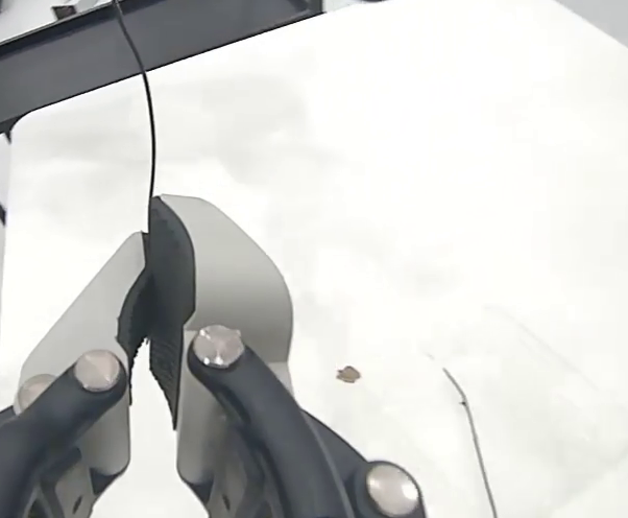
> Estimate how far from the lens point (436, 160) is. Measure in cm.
44.0
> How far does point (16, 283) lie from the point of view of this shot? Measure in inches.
14.6
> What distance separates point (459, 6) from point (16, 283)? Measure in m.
0.507
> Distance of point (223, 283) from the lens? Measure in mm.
92
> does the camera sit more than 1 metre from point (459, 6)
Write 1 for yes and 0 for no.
0
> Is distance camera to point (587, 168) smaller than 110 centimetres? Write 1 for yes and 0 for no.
1
